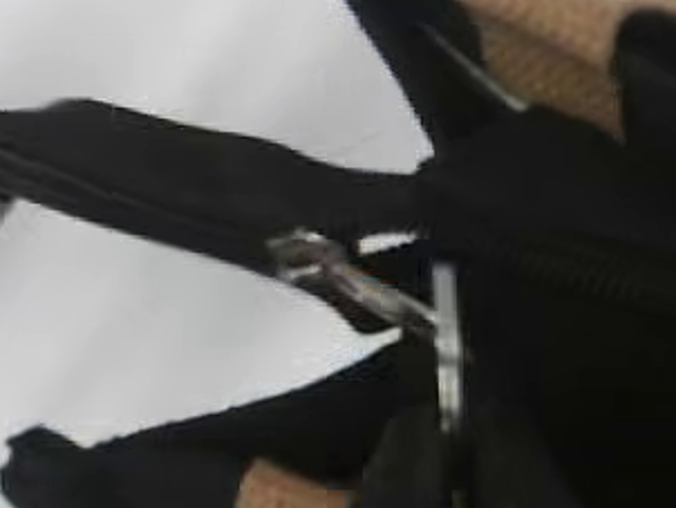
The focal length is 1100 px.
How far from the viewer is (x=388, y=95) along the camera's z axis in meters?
0.370

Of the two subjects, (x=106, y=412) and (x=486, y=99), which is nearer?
(x=486, y=99)

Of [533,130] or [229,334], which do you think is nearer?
[533,130]

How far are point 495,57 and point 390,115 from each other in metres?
0.209

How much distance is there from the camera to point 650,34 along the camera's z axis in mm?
137

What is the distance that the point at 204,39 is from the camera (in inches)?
16.17

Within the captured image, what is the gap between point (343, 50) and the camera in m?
0.384

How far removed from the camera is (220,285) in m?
0.374

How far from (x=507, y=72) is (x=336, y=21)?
237 mm

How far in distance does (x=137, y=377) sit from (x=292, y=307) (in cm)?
5.8

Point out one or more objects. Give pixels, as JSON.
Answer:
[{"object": "slider", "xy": [325, 267]}]

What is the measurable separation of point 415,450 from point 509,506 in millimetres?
14

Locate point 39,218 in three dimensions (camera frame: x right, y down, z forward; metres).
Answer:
(-0.107, -0.013, 0.415)

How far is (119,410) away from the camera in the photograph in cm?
37.4

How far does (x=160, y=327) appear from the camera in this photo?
37.8cm

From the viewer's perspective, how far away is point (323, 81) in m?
0.384

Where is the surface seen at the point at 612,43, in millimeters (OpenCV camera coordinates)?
(34, -26, 133)

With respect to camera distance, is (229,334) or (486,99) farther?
(229,334)
